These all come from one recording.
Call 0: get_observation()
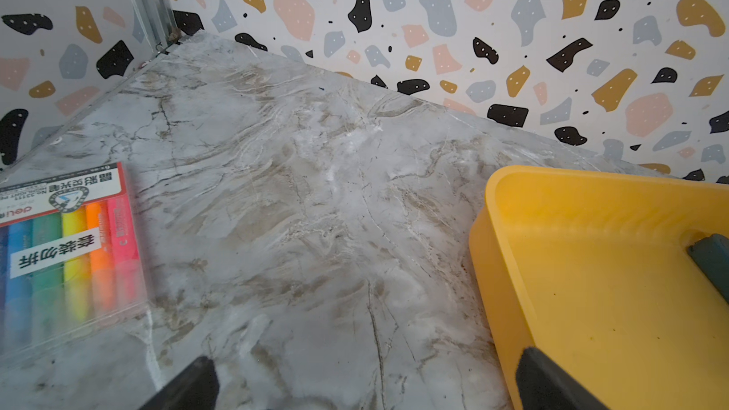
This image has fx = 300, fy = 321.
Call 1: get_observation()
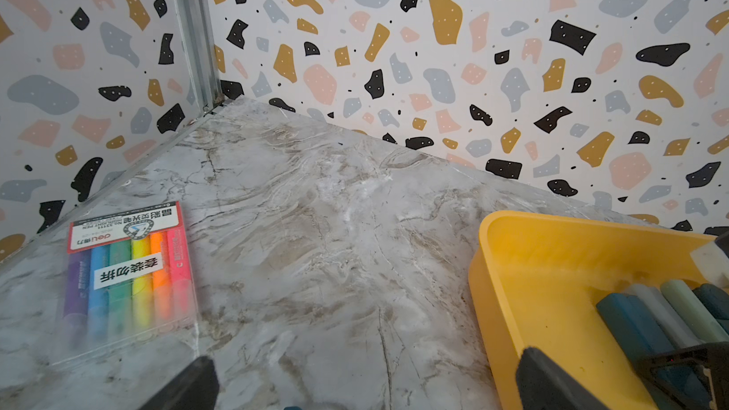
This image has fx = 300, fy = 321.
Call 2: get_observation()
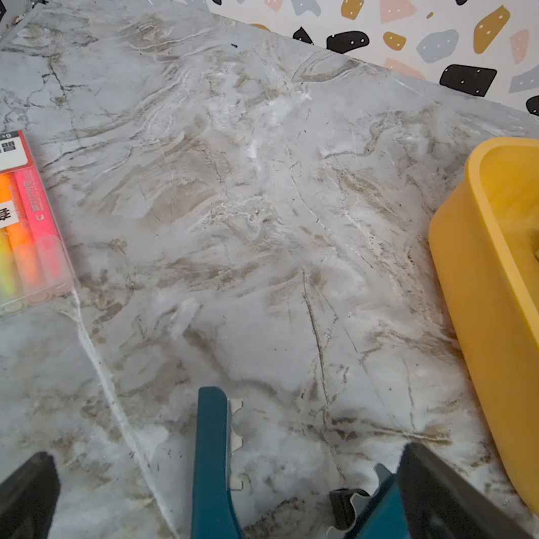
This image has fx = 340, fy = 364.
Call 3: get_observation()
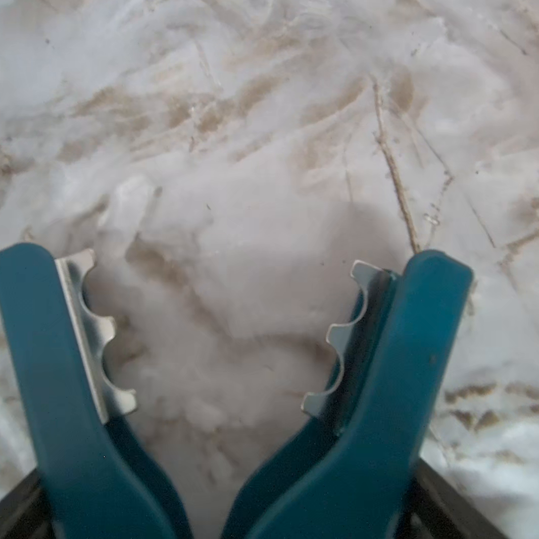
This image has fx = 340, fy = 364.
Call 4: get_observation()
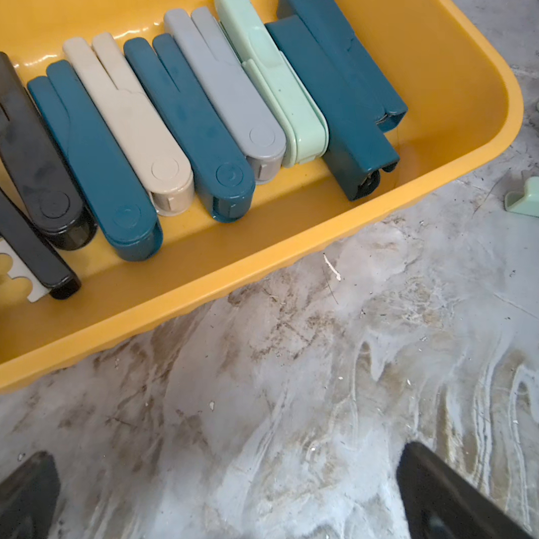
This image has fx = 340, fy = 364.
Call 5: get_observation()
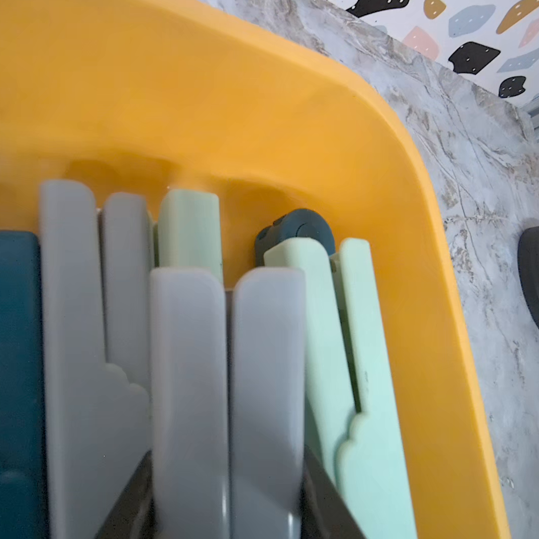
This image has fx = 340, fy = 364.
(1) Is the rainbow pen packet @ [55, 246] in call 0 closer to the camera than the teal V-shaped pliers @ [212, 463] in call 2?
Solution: No
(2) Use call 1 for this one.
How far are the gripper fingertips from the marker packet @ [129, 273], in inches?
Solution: ~10.2 inches
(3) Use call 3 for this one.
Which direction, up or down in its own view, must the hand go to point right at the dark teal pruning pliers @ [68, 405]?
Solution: Up
